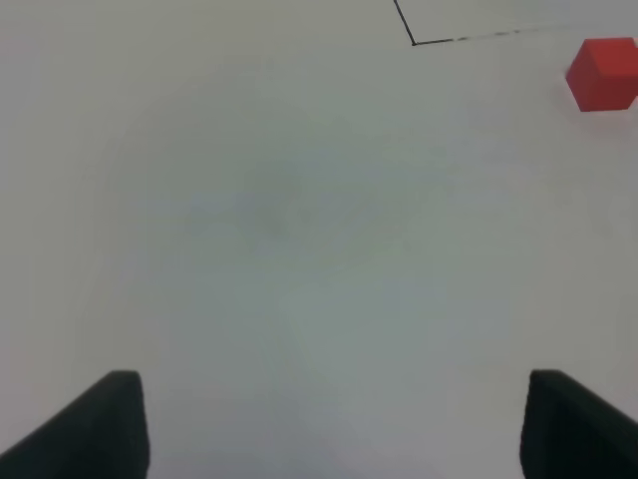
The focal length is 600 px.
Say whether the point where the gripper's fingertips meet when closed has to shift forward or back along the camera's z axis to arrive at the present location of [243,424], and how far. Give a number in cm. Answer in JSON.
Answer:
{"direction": "forward", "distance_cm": 20.4}

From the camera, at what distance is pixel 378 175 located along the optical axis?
1.400 ft

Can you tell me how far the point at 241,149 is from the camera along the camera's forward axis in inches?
17.13

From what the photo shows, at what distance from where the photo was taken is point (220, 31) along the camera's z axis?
502 mm

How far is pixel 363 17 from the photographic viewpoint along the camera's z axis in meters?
0.519

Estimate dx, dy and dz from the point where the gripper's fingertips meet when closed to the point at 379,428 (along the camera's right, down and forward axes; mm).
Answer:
(26, 70, 206)

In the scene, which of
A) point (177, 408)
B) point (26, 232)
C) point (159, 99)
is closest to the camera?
point (177, 408)

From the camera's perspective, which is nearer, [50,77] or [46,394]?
[46,394]

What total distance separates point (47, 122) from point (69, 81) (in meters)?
0.043

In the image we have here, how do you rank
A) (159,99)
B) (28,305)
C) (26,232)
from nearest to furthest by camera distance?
(28,305), (26,232), (159,99)

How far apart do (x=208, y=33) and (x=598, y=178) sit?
12.69 inches

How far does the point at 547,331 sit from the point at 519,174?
0.123m

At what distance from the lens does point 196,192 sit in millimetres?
412

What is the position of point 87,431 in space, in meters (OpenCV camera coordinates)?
(-0.037, 0.029, 0.094)

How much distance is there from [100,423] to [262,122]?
371mm

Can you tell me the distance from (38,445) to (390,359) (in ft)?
0.906

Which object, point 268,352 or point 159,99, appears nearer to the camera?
point 268,352

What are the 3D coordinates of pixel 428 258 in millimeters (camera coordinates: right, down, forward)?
(67, 10, 390)

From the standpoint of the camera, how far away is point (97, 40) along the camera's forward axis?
0.490m

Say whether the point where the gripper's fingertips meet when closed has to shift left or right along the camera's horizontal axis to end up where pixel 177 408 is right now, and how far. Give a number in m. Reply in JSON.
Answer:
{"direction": "left", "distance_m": 0.083}

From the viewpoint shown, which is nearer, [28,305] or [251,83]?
[28,305]

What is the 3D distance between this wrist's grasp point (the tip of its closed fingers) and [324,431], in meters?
0.216

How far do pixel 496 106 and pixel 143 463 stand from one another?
0.414m

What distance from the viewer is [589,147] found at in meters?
0.447

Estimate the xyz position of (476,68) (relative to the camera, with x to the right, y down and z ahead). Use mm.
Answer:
(122, -141, 490)

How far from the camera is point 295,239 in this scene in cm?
39.4

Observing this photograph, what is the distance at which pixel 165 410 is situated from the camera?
1.085 ft
